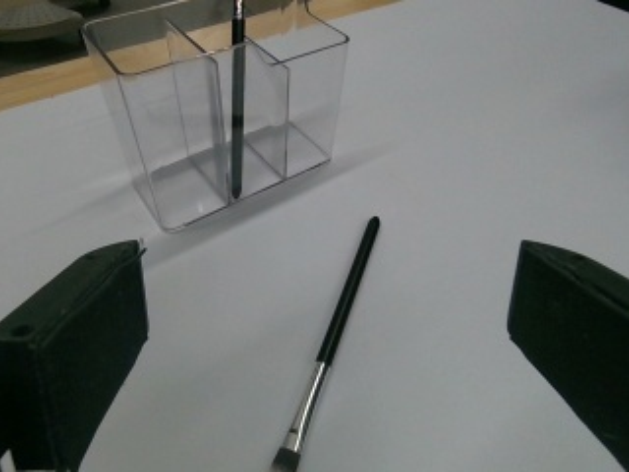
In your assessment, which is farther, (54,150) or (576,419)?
(54,150)

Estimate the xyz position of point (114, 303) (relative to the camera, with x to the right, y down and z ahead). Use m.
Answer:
(-0.037, 0.013, 0.076)

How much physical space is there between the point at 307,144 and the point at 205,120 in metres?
0.079

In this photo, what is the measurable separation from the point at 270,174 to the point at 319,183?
3.6cm

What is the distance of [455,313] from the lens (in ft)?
0.745

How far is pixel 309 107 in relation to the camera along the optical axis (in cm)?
24.9

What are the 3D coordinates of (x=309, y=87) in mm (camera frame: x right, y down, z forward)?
(-3, -83, 238)

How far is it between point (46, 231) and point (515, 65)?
415mm

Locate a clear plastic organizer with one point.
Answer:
(221, 109)

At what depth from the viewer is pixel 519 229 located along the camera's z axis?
271 millimetres

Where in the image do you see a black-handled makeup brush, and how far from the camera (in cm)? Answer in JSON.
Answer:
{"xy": [337, 331], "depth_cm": 21.0}

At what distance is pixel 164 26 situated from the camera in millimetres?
219

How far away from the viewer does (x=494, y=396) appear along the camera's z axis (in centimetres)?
20.0

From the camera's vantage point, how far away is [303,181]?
0.286 meters

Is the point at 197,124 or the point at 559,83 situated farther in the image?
the point at 559,83

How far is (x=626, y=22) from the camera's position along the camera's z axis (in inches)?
19.07

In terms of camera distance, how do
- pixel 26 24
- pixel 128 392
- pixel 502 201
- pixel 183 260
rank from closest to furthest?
pixel 128 392, pixel 183 260, pixel 502 201, pixel 26 24

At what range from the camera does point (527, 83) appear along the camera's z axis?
0.389 meters

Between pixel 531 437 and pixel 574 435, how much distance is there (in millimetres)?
20
